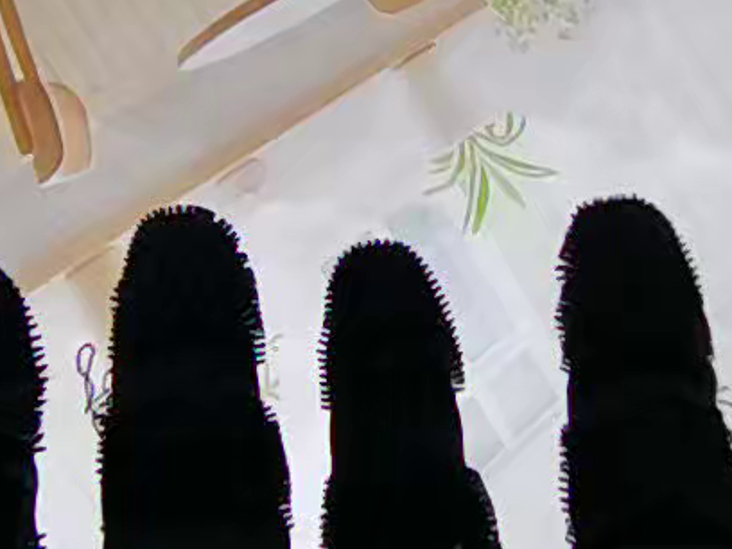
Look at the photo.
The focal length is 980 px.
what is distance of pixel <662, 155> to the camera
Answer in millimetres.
Approximately 605 millimetres
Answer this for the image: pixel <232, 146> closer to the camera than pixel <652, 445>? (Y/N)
N
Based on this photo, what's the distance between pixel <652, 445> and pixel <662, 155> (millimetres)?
Approximately 532 millimetres
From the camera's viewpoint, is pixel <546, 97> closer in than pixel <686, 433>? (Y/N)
N
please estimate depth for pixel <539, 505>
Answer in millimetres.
Approximately 558 millimetres
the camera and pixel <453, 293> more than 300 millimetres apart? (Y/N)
Y
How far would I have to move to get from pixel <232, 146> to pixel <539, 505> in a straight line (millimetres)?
Approximately 260 millimetres
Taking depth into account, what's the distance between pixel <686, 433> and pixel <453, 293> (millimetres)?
Approximately 436 millimetres
